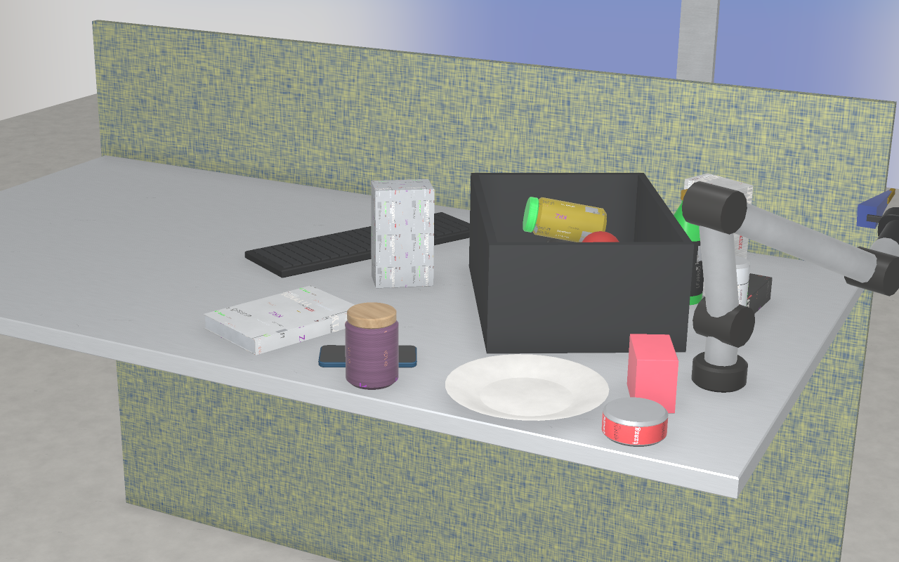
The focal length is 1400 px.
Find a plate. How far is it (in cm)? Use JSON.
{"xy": [527, 387], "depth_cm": 196.5}
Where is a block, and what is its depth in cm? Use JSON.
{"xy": [653, 369], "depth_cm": 187.8}
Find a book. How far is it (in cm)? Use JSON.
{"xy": [279, 319], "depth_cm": 214.2}
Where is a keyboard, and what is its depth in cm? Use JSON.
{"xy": [340, 248], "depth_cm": 249.8}
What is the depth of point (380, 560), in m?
3.159
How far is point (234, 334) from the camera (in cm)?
210.7
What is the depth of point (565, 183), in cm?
241.1
